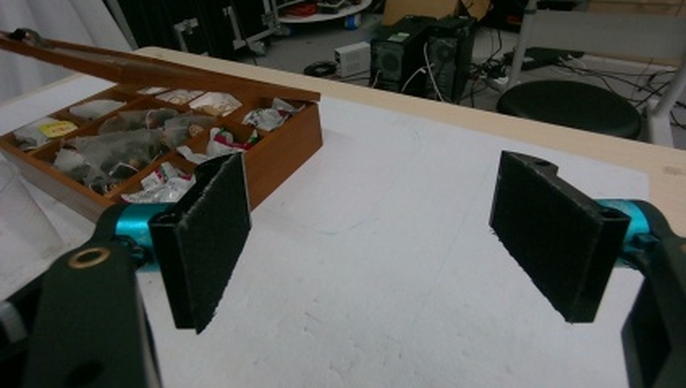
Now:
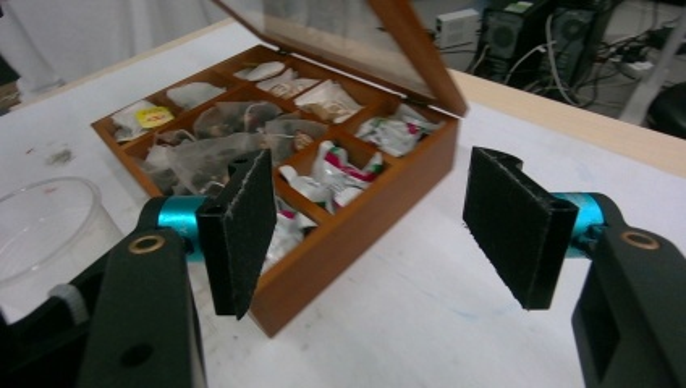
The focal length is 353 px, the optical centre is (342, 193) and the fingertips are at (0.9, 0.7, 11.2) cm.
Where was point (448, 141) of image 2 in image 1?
[311, 119]
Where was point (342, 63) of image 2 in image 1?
[225, 74]
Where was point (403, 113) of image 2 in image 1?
[277, 104]
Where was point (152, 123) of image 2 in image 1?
[57, 134]
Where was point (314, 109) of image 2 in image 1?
[206, 109]
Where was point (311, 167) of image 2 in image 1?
[206, 148]
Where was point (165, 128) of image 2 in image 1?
[70, 136]
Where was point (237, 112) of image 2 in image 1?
[138, 117]
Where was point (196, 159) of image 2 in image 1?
[103, 152]
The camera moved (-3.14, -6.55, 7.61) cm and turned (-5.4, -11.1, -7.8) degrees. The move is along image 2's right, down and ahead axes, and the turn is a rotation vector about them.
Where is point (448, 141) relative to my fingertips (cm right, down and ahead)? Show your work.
In image 1: (311, 119)
Lens distortion: small
Without the rotation = (311, 119) rotated by (5.4, 11.1, 7.8) degrees = (393, 84)
Disparity in y = 84 − 141 = -57 px
Pixels from centre = 84 − 193 = -109 px
Depth = (focal length × move down − pixels from centre × move ahead) ÷ disparity = (353 × (-6.55) − (-109) × 7.61) ÷ (-57) = (-2312.15 − (-829.49)) ÷ (-57) = -1482.66 ÷ (-57) = 26.0 cm
Right of the camera = (x − centre x) × depth ÷ focal length = (448 − 342) × 26.0 ÷ 353 = 7.8 cm
Down from the camera = (y − centre y) × depth ÷ focal length = (141 − 193) × 26.0 ÷ 353 = -3.8 cm
Offset = (right, down, depth) − fingertips = (7.8, -3.8, 26.0) − (0.9, 0.7, 11.2) = (6.9, -4.5, 14.8) cm
Between the fingers? no
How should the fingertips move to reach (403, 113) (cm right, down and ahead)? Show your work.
In image 1: (277, 104)
Lens distortion: small
Without the rotation = (277, 104) rotated by (5.4, 11.1, 7.8) degrees = (360, 66)
Disparity in y = 66 − 113 = -47 px
Pixels from centre = 66 − 193 = -127 px
Depth = (focal length × move down − pixels from centre × move ahead) ÷ disparity = (353 × (-6.55) − (-127) × 7.61) ÷ (-47) = (-2312.15 − (-966.47)) ÷ (-47) = -1345.68 ÷ (-47) = 28.6 cm
Right of the camera = (x − centre x) × depth ÷ focal length = (403 − 342) × 28.6 ÷ 353 = 4.9 cm
Down from the camera = (y − centre y) × depth ÷ focal length = (113 − 193) × 28.6 ÷ 353 = -6.5 cm
Offset = (right, down, depth) − fingertips = (4.9, -6.5, 28.6) − (0.9, 0.7, 11.2) = (4.0, -7.2, 17.4) cm
Between the fingers? no
